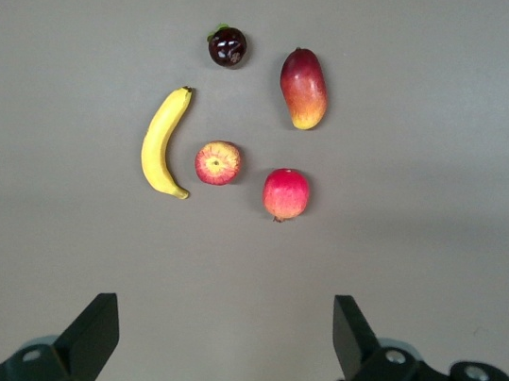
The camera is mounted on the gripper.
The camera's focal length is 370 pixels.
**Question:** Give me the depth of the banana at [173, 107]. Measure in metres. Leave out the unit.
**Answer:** 0.602

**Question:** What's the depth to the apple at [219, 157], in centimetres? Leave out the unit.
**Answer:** 57.3

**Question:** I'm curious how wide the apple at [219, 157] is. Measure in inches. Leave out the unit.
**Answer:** 2.8

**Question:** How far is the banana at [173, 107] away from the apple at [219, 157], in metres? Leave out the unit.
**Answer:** 0.119

